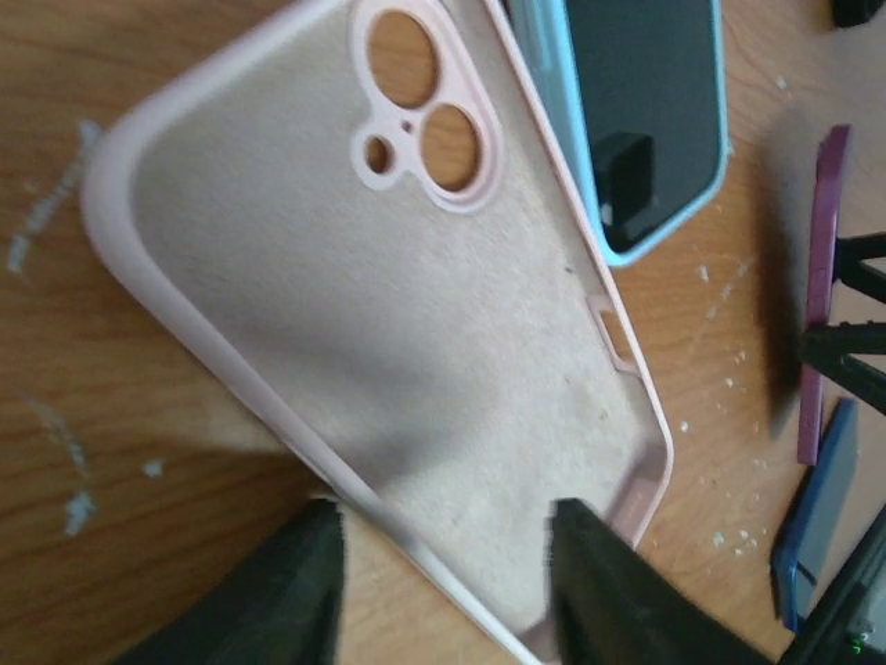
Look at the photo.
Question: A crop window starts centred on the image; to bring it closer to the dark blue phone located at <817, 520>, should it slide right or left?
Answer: right

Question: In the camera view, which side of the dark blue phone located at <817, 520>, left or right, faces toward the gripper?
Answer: left

